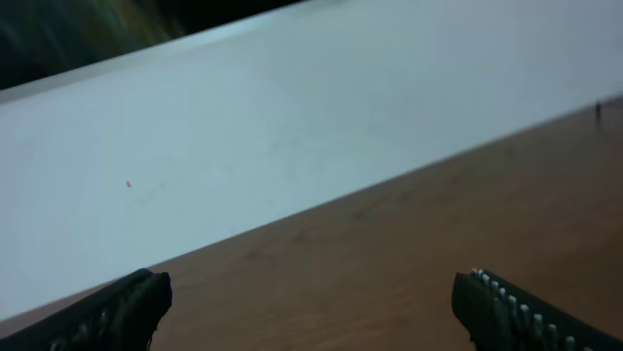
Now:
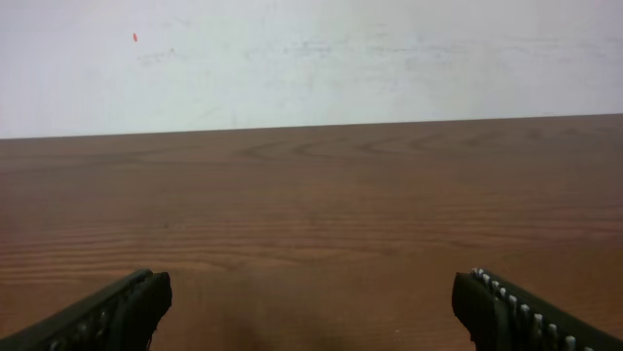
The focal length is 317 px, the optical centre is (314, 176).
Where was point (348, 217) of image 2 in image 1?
[356, 295]
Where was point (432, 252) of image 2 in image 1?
[444, 307]
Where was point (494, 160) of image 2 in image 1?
[481, 191]
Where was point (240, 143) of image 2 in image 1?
[243, 247]
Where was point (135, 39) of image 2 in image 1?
[129, 185]
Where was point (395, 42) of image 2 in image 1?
[354, 116]
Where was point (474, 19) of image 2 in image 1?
[415, 77]
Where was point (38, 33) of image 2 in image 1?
[47, 205]
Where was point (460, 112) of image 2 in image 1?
[437, 154]
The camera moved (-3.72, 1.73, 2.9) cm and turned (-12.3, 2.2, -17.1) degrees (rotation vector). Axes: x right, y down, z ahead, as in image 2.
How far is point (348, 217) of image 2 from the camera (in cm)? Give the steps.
Match in image 1: (356, 295)
Lens distortion: small
Corrected for the turn = (356, 295) rotated by (12.3, -2.2, 17.1) degrees = (317, 228)
Parallax in x = 317 - 348 = -31 px
Pixels from centre = 317 - 314 = 3 px
Depth = (focal length * move right - pixels from centre * move ahead) / parallax = (317 * (-3.72) - 3 * 2.9) / (-31) = (-1179.24 - 8.7) / (-31) = -1187.94 / (-31) = 38.3 cm
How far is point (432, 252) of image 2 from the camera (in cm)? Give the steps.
Match in image 1: (444, 307)
Lens distortion: small
Corrected for the turn = (444, 307) rotated by (12.3, -2.2, 17.1) degrees = (391, 260)
Parallax in x = 391 - 432 = -41 px
Pixels from centre = 391 - 314 = 77 px
Depth = (focal length * move right - pixels from centre * move ahead) / parallax = (317 * (-3.72) - 77 * 2.9) / (-41) = (-1179.24 - 223.3) / (-41) = -1402.54 / (-41) = 34.2 cm
